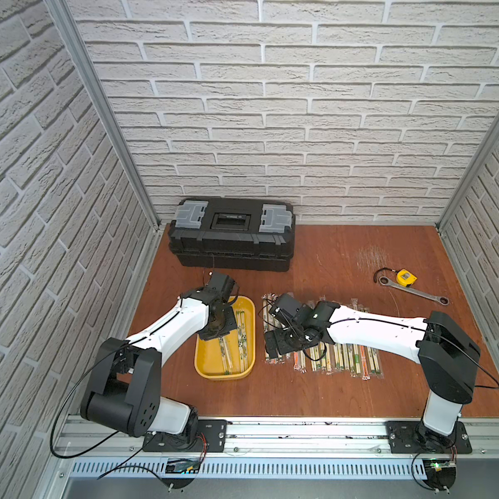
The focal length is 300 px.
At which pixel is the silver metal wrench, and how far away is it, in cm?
(386, 281), 105.3 cm
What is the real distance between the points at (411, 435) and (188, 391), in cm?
59.4
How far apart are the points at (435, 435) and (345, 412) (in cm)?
22.4
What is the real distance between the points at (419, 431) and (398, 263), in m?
0.573
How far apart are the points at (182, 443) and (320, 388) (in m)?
0.369
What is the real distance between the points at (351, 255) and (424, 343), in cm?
67.6
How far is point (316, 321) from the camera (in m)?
0.611
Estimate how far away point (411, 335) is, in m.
0.494
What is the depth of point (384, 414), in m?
0.796
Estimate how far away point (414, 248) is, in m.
1.160
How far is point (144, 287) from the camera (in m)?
1.044
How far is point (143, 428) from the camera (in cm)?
44.3
